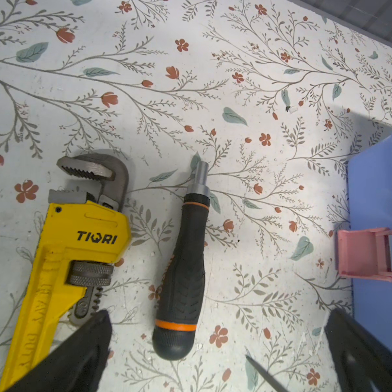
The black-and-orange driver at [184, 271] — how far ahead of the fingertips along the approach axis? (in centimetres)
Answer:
6.7
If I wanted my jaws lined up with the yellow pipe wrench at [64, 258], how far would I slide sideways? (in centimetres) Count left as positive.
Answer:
10.9
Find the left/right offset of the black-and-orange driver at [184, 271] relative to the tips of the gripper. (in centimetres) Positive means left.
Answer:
2.6
